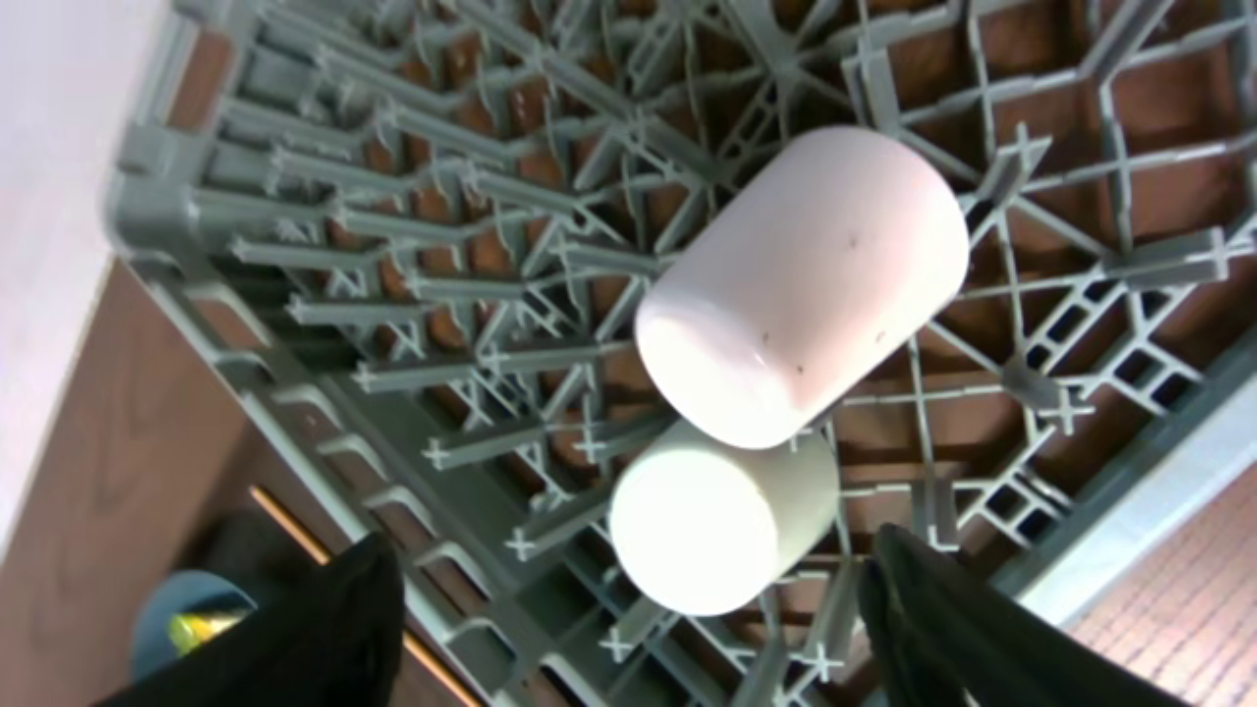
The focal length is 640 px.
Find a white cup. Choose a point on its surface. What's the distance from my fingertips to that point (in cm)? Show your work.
Where the fingertips would meet: pixel (621, 584), depth: about 9.5 cm
White cup: pixel (821, 268), depth: about 17.2 cm
Forward = object depth - fingertip depth = 17.2 - 9.5 = 7.7 cm
Right of the fingertips: about 5.4 cm
Down from the fingertips: about -5.7 cm
Total distance = sqrt(forward^2 + right^2 + down^2) = sqrt(7.7^2 + 5.4^2 + (-5.7)^2) = 11.0 cm
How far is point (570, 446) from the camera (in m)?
0.34
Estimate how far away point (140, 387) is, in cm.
52.5
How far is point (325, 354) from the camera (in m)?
0.37
